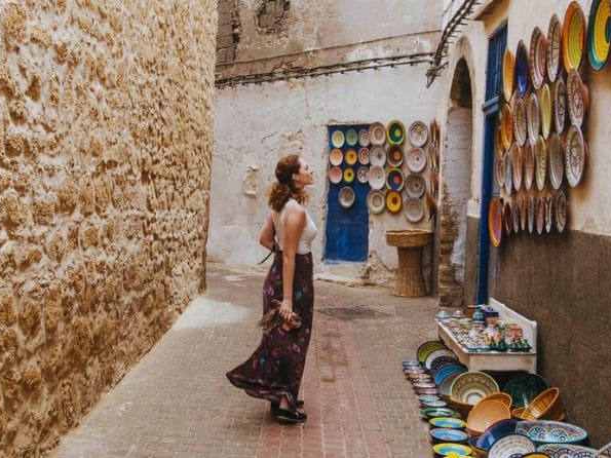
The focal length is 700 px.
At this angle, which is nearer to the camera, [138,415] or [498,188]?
[138,415]

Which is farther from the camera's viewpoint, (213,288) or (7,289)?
(213,288)

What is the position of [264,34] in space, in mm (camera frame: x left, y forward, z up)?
(751, 12747, 3555)

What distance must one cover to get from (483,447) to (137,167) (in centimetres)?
304

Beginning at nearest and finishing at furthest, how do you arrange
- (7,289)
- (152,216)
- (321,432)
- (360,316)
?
(7,289), (321,432), (152,216), (360,316)

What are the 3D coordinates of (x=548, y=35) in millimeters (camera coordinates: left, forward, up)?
(-1585, 4553, 1261)

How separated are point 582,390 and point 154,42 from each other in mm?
3901

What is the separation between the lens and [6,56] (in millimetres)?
2833

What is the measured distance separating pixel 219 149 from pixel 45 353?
32.3 feet

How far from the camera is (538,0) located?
16.6ft

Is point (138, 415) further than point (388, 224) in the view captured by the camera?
No

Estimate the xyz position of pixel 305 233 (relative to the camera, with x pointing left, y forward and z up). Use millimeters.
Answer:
(0, 4164, -28)

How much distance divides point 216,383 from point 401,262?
17.2 feet

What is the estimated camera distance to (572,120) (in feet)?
13.5

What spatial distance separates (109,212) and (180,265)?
2.66 meters

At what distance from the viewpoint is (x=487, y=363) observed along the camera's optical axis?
15.0 feet

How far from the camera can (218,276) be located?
11.2 meters

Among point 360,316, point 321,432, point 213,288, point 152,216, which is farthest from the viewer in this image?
point 213,288

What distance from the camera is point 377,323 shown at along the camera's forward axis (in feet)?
24.9

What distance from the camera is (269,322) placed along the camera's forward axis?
4.17 m

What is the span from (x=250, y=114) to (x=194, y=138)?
17.1 feet

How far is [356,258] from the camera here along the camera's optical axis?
11.4 meters

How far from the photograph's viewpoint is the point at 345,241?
1149 centimetres
